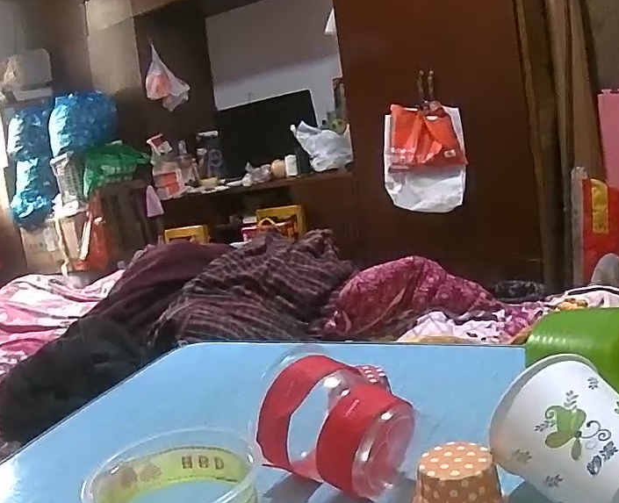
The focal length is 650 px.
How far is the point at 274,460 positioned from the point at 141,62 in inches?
143.87

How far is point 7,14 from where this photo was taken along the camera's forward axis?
160.85 inches

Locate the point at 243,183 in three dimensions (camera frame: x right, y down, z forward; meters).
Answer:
(-0.345, -0.360, 3.398)

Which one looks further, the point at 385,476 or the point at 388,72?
the point at 388,72

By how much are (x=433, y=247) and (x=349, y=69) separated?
90.1cm

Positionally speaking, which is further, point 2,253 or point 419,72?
point 2,253

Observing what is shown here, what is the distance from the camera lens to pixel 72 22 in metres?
3.864

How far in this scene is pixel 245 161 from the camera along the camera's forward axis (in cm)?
367.8

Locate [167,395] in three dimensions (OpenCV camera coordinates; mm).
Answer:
(-123, 118, 541)

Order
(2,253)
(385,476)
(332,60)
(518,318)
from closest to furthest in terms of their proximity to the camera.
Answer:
1. (385,476)
2. (518,318)
3. (332,60)
4. (2,253)

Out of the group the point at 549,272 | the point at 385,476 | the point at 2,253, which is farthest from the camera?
the point at 2,253

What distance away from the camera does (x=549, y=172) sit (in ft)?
8.814

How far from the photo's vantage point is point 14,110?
3809 millimetres

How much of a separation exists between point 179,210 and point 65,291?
1.285m

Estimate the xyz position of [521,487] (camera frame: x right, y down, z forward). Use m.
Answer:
(0.111, 0.124, 0.317)

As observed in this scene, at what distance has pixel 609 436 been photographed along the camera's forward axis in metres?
0.253

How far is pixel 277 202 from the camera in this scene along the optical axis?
333.1 cm

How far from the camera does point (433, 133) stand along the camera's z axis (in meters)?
2.682

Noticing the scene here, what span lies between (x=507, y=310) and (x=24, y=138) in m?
3.248

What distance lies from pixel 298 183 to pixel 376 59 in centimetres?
72.2

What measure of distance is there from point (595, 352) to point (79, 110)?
11.980 feet

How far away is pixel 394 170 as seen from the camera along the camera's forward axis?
2.821m
